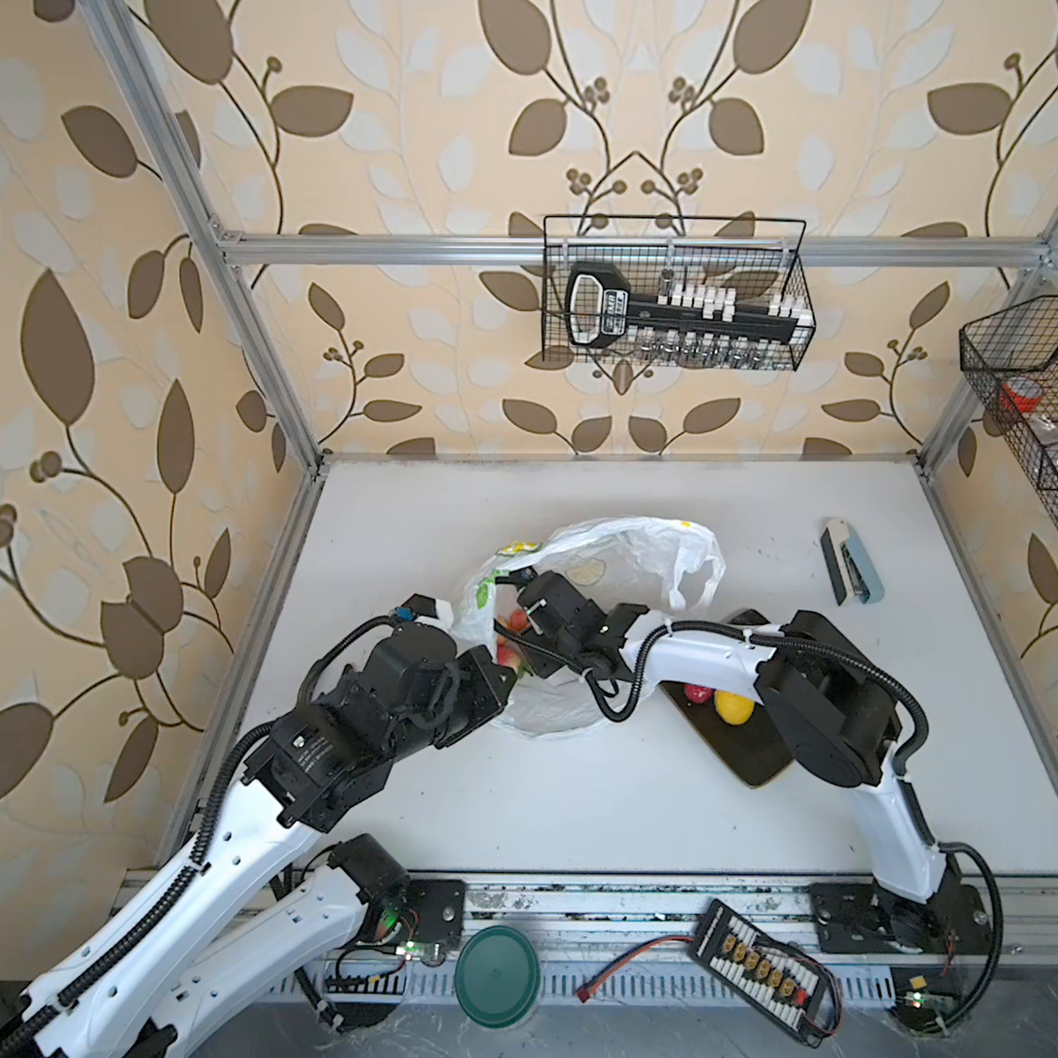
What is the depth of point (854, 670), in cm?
55.7
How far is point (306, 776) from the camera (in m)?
0.475
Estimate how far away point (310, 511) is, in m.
1.174
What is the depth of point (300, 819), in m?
0.459
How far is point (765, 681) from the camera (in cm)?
53.2
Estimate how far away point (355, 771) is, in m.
0.483
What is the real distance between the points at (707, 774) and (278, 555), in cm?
81.7
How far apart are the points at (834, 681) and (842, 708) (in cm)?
3.8
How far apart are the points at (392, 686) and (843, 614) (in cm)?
74.3
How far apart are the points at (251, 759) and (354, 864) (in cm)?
24.9
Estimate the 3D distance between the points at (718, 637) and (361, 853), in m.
0.434
